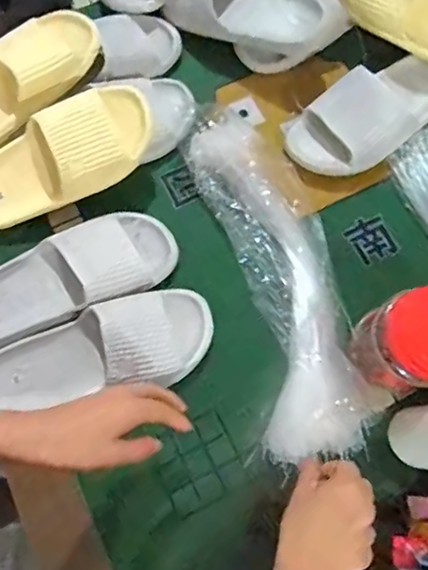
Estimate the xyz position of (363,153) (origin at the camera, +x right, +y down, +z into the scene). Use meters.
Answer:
(0.191, -0.170, 0.711)

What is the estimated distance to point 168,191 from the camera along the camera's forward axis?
2.328ft

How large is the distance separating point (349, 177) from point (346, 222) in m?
0.062

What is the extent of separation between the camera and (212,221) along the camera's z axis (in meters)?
0.700

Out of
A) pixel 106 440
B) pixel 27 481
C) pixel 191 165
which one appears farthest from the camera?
pixel 191 165

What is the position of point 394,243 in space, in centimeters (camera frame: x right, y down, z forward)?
(22.8, -5.4, 71.4)

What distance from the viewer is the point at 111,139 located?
629 millimetres

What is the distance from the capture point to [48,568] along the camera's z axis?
60.3 cm

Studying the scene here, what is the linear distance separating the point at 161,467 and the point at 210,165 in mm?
366

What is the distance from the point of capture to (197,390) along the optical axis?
69.5cm

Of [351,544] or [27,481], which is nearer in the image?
[351,544]

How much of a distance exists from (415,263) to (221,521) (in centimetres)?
38.5

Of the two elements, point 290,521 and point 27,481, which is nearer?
point 290,521

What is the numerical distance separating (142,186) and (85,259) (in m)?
0.143

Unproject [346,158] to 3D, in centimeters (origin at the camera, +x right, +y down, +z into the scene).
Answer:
(16.9, -16.3, 71.0)

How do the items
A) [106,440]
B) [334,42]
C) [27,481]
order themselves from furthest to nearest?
[334,42] > [27,481] > [106,440]

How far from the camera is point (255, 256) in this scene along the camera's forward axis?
26.96 inches

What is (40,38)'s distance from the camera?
0.657 meters

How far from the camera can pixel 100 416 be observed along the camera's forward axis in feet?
1.472

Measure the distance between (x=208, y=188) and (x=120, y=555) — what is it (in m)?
0.435

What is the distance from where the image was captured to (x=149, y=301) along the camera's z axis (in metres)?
0.625

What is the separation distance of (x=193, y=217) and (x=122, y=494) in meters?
0.340
